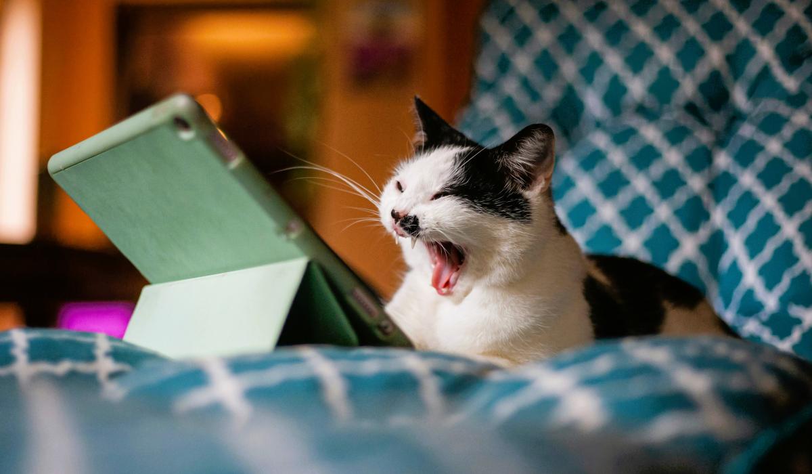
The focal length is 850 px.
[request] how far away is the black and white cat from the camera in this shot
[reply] 65.1cm
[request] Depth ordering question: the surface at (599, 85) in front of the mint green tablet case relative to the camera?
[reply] no
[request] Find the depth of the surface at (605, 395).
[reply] 39.8cm
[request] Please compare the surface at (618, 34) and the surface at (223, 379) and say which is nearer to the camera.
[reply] the surface at (223, 379)
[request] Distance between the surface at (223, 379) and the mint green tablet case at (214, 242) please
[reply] 15.4cm
